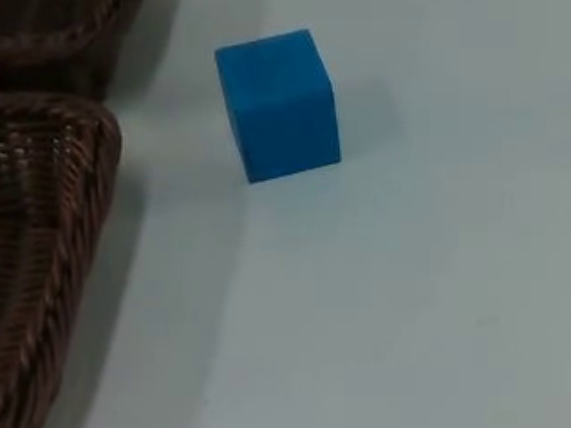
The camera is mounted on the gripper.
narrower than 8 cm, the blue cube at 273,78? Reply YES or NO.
YES.
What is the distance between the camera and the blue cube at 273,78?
52.8 cm.
